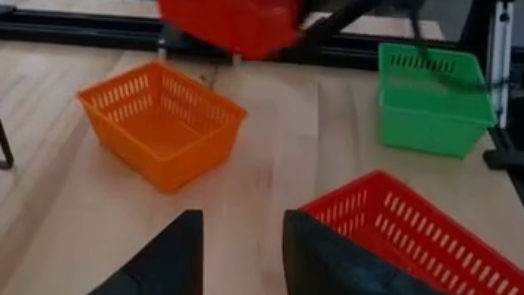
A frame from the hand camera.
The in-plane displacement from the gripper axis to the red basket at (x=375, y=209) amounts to 14.4cm right and 14.4cm down.
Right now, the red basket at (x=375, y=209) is 36.3cm from the gripper tips.
